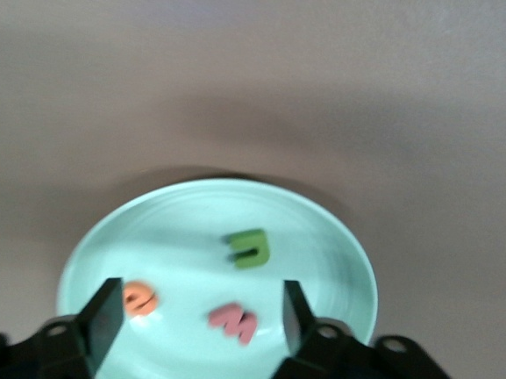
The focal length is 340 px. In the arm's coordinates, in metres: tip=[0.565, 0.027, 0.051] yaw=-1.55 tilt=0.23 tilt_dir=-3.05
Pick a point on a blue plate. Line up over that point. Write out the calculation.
Blue plate: pixel (164, 239)
Going straight down, the gripper lands at: (207, 235)
Gap right in the image ≈ -0.028 m
Gap up in the image ≈ -0.001 m
Image right, in the arm's axes = (cos(yaw), sin(yaw)) = (cos(-1.55), sin(-1.55)) = (0.021, -1.000)
Image up, in the arm's axes = (-sin(yaw), cos(yaw)) = (1.000, 0.021)
Move = gap right × image right + gap up × image up = -0.028 × (0.021, -1.000) + (-0.001) × (1.000, 0.021) = (-0.002, 0.028) m
Target = tip + move = (0.565, 0.027) + (-0.002, 0.028) = (0.563, 0.055) m
Distance to move = √((-0.002)² + 0.028²) = 0.028 m
Lined up to begin with (within 0.02 m)? 0.028 ≥ 0.02, so no
